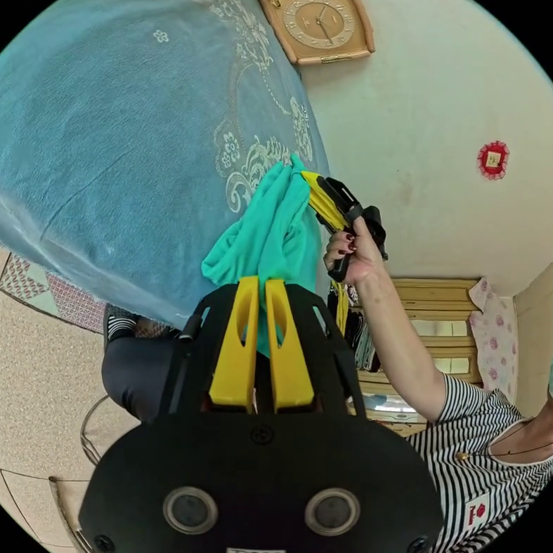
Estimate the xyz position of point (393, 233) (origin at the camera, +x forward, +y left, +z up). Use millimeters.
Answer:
(1471, -980, 361)

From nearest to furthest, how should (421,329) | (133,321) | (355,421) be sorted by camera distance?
(355,421) → (133,321) → (421,329)

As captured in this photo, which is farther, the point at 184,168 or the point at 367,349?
the point at 367,349

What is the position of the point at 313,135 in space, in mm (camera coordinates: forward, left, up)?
(737, -172, 616)

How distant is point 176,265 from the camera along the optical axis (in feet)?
0.55

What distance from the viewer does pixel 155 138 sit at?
0.12 m

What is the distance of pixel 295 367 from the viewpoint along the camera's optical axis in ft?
0.23

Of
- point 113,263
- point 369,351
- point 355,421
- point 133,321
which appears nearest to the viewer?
point 355,421

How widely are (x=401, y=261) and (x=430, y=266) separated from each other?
36.4cm

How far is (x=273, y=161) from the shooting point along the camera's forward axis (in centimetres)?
37.0

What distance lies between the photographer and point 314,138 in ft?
2.46

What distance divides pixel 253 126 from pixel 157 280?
0.30 metres

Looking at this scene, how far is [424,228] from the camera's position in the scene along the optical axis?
1.31 metres

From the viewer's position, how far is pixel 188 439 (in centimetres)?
4.1

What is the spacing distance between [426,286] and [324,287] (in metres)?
1.77

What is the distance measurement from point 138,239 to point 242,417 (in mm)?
147

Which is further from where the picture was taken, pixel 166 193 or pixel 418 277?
pixel 418 277

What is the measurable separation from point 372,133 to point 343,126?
0.514ft

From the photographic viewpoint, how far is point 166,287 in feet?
0.56

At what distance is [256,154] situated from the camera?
29.8 centimetres

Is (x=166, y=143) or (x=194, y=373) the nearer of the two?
(x=194, y=373)

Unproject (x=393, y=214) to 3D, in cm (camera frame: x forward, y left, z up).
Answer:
(129.3, -87.7, 46.3)

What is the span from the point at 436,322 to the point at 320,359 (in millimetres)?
2361
